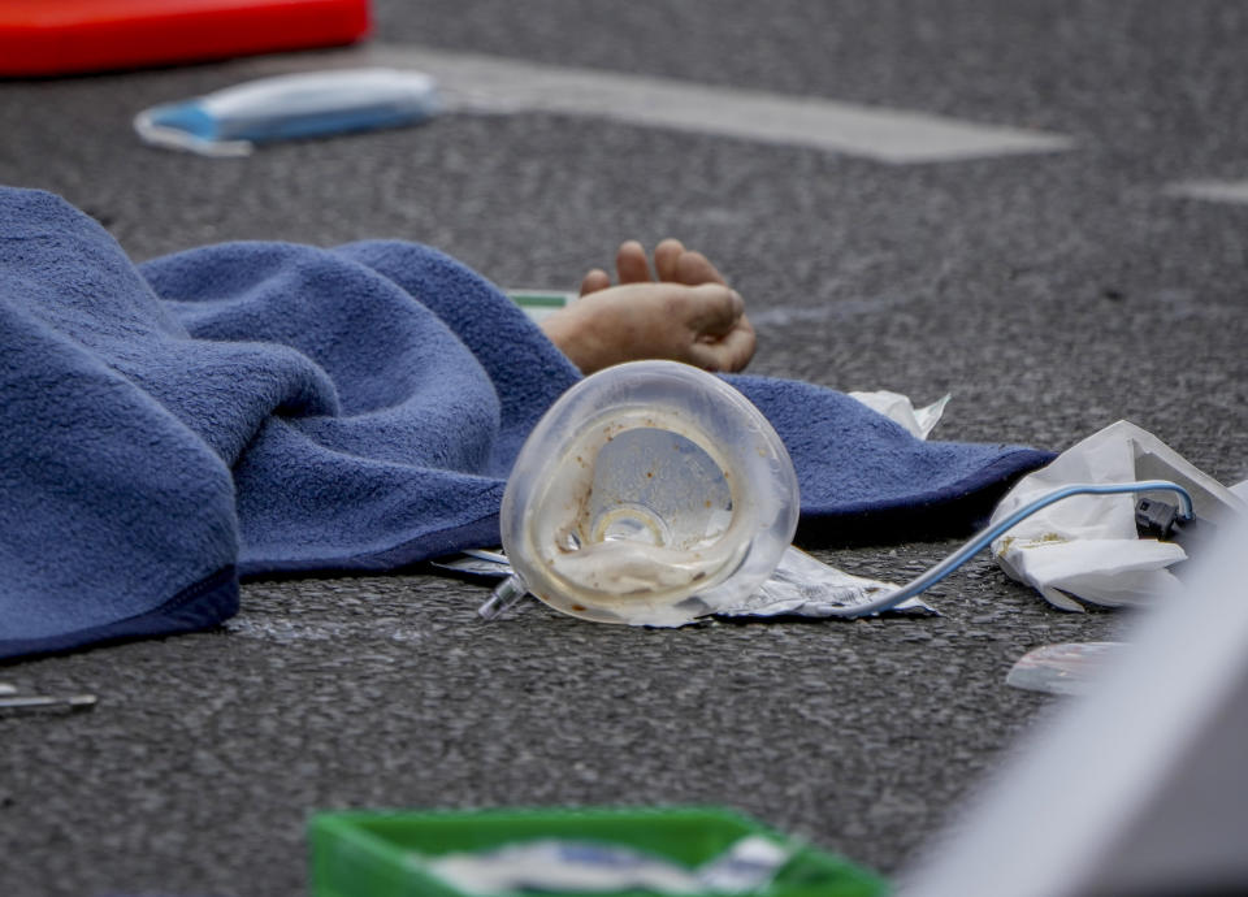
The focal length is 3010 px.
What's the depth to the clear plastic oxygen mask? A rough figure will do.

In this image, the depth of the clear plastic oxygen mask is roughly 117 centimetres.

Can you see whether the white paper scrap located at (x=905, y=410) or the black connector on wire is farther from the camera?

Between the black connector on wire and the white paper scrap located at (x=905, y=410), the one that lies farther from the camera is the white paper scrap.

Ignore everything else; how wide is the clear plastic oxygen mask? A rough figure will do.

The span of the clear plastic oxygen mask from edge to edge is 10 centimetres.

Find the depth of the white torn wrapper located at (x=815, y=590). A rough figure will do.

The white torn wrapper located at (x=815, y=590) sits 116 centimetres from the camera.

